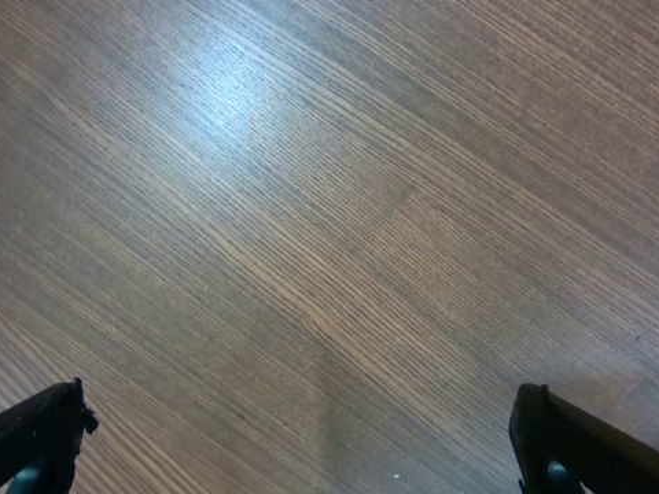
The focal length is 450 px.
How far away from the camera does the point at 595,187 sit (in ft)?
0.817

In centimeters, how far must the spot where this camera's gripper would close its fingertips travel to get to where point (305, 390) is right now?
17.8

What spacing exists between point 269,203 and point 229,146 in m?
0.041

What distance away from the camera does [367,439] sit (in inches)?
10.48

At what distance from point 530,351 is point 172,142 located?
0.239 m

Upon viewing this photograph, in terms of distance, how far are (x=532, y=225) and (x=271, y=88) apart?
0.540 feet

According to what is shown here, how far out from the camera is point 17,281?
0.269 m

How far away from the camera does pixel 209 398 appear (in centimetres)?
26.9

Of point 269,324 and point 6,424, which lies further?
point 269,324

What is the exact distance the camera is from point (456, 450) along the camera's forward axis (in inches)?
10.40

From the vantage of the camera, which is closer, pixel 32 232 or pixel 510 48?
pixel 510 48

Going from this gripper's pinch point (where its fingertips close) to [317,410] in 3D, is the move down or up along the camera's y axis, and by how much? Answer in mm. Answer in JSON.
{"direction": "down", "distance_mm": 64}

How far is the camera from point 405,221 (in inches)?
10.03

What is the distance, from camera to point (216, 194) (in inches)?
10.17

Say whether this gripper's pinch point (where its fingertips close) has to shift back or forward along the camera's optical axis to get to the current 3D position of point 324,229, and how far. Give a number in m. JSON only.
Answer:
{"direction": "forward", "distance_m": 0.162}

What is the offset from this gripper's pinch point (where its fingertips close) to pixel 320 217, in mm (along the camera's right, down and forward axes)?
(2, -51, 162)

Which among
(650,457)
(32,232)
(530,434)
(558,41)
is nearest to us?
(650,457)

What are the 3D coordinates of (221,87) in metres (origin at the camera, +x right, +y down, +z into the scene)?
(-0.063, -0.092, 0.253)

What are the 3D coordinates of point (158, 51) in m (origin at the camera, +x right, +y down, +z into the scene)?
(-0.100, -0.114, 0.253)

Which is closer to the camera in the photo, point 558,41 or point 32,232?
point 558,41

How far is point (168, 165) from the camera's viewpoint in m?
0.258

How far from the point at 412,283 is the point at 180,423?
16.7 centimetres

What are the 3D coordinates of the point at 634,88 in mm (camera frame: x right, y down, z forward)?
(161, -84, 244)

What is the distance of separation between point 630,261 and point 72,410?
0.893 ft

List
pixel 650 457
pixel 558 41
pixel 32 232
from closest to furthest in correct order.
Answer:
1. pixel 650 457
2. pixel 558 41
3. pixel 32 232

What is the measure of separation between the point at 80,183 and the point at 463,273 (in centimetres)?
23.3

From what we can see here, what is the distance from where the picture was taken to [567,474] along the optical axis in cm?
8.2
